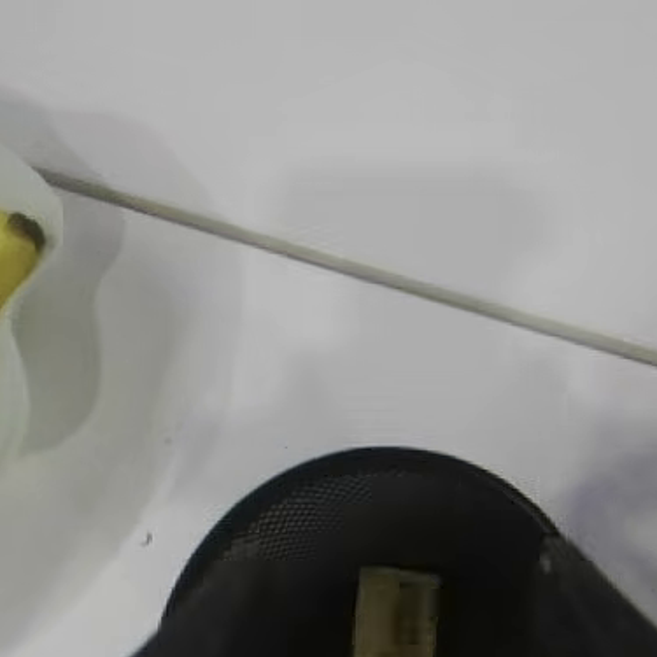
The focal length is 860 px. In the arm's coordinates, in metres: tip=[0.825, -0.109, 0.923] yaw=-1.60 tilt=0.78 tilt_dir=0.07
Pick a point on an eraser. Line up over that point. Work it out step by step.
Eraser: at (395, 628)
Going straight down, the gripper lands at: (429, 629)
Gap right in the picture ≈ -0.009 m
Gap up in the picture ≈ 0.001 m
Picture right, in the arm's axes = (cos(yaw), sin(yaw)) = (cos(-1.60), sin(-1.60)) = (-0.029, -1.000)
Picture up, in the arm's axes = (-sin(yaw), cos(yaw)) = (1.000, -0.029)
Move = gap right × picture right + gap up × picture up = -0.009 × (-0.029, -1.000) + 0.001 × (1.000, -0.029) = (0.001, 0.009) m
Target = tip + move = (0.825, -0.109) + (0.001, 0.009) = (0.826, -0.100) m
Distance to move = √(0.001² + 0.009²) = 0.009 m
Lined up before moving (within 0.02 m)? 0.009 < 0.02, so yes
